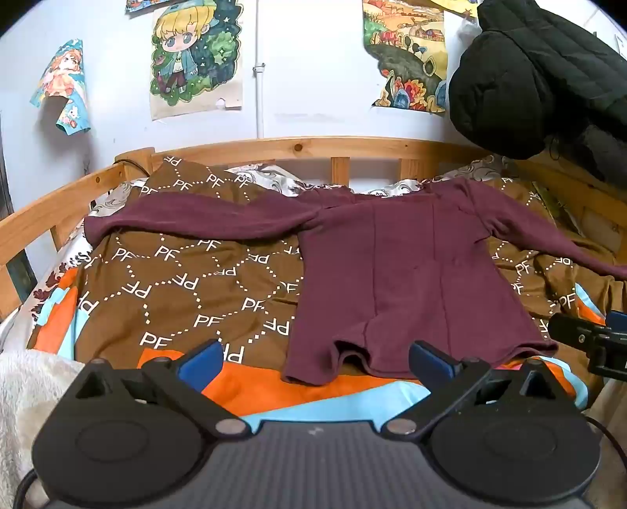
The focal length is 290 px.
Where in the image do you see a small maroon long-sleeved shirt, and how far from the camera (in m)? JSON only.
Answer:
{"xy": [407, 274], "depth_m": 0.449}

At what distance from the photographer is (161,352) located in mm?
275

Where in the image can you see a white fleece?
(26, 391)

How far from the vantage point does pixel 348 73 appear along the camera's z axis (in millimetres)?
655

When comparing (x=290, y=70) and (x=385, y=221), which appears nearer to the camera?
(x=385, y=221)

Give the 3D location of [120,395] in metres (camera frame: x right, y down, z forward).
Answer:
(-0.054, 0.034, 0.062)

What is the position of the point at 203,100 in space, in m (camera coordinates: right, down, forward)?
(-0.300, -0.457, 0.636)

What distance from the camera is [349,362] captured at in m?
0.31

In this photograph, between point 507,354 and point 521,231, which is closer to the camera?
point 507,354

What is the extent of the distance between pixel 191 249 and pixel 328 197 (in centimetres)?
33.8

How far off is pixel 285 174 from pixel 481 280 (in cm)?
51.6

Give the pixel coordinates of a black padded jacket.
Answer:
(540, 78)

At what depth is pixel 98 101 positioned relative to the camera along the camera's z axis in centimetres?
56.0

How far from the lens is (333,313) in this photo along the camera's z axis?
1.249 feet

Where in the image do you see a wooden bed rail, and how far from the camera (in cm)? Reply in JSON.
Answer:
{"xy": [298, 146], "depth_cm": 68.2}

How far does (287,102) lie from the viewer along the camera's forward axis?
680mm

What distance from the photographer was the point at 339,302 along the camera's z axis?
0.40 m

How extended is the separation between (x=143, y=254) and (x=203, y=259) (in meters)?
0.10

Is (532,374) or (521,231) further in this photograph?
(521,231)

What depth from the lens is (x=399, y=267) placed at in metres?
0.47

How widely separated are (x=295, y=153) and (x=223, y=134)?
0.21 metres
